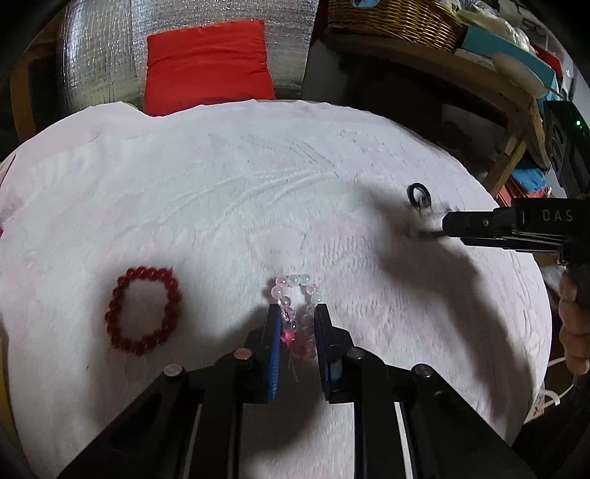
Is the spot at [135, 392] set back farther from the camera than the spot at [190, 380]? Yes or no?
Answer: yes
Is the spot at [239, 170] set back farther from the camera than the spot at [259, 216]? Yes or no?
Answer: yes
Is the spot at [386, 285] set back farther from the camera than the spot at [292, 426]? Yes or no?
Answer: yes
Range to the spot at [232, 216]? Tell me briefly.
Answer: I'd say 17 cm.
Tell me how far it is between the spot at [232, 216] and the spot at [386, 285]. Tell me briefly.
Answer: approx 13 cm
